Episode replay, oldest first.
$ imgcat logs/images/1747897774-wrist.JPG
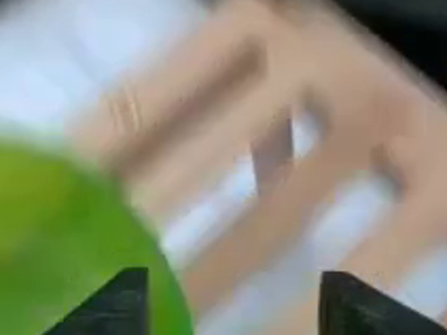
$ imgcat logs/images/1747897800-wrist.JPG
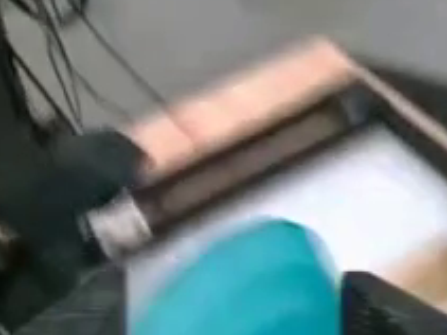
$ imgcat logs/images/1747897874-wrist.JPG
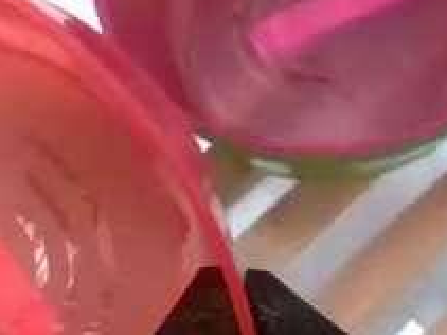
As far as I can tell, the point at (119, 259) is 5.5 in from the camera.
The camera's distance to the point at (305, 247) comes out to 8.2 in.
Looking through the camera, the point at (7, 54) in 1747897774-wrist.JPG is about 17.6 in away.
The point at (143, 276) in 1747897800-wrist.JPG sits 27.0 in from the camera.
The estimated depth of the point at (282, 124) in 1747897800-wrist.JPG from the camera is 31.0 in.
